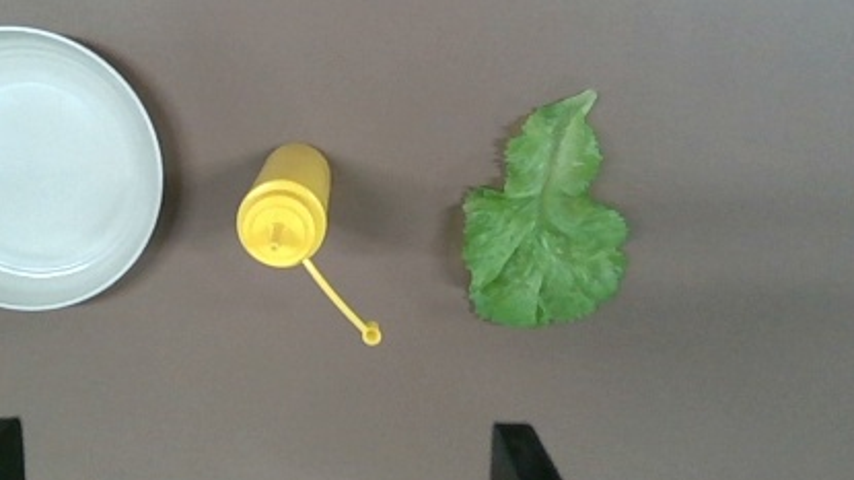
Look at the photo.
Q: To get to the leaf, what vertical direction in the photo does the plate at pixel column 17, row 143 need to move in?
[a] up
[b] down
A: b
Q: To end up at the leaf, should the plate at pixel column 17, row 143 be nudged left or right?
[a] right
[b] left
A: a
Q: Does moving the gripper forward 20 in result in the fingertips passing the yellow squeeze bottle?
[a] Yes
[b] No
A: a
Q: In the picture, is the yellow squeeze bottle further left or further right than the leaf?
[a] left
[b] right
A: a
